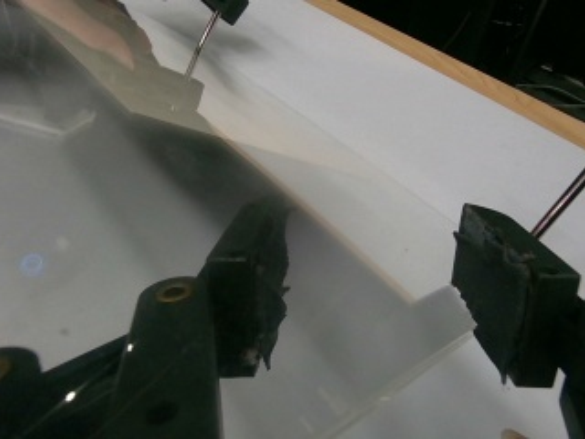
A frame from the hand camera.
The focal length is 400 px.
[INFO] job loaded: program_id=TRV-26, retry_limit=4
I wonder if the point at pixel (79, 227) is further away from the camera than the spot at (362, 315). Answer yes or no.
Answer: yes
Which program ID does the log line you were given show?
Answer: TRV-26
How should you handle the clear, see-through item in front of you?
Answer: Grip it gently by its edge.
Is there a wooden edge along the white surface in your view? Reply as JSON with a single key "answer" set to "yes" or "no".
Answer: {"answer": "yes"}
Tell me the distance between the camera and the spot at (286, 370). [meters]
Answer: 0.167
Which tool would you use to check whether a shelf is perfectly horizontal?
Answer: A spirit level
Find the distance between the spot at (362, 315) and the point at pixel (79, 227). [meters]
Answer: 0.153
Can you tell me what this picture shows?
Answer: My dark gripper jaws, with worn and torn pads, are open over a clear, sheet-like object on a white surface with a wooden edge, and part of a hand is visible at the upper left.
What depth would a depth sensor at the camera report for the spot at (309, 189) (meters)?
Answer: 0.246
